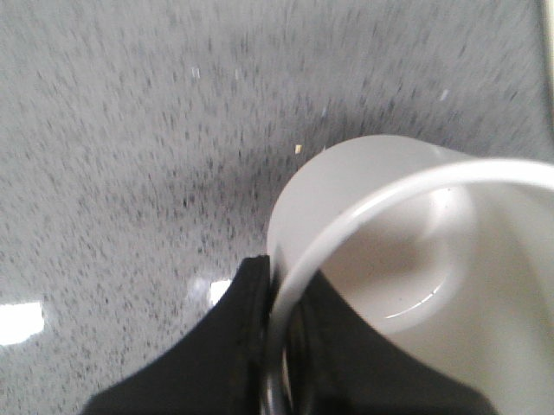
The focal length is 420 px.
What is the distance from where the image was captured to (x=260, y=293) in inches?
3.71

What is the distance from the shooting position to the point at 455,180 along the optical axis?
0.292 feet

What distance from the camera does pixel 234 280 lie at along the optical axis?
10.1 cm

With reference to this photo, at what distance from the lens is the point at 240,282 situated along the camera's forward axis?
0.099 m

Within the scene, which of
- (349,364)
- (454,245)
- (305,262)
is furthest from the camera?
(454,245)

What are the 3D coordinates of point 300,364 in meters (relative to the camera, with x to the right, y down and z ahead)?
(0.004, 0.034, 0.082)

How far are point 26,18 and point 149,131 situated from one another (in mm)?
103

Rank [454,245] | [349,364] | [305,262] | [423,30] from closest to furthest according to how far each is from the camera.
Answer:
[349,364], [305,262], [454,245], [423,30]

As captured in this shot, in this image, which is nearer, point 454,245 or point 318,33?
point 454,245

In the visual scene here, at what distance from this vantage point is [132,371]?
0.251m

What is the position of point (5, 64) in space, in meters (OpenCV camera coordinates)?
(-0.164, -0.075, 0.258)

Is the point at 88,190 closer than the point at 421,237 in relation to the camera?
No

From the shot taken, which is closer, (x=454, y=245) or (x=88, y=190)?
(x=454, y=245)

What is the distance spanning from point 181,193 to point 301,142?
0.076 m

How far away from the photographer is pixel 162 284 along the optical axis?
24.9 cm

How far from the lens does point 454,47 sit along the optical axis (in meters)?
0.234

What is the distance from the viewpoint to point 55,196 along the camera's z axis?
255 millimetres

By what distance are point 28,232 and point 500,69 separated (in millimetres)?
286

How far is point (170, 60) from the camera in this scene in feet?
0.816

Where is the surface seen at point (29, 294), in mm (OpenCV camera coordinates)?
(-148, 64, 256)

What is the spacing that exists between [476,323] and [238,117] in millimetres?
158

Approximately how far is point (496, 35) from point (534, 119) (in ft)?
0.164

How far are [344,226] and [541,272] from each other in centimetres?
8.9
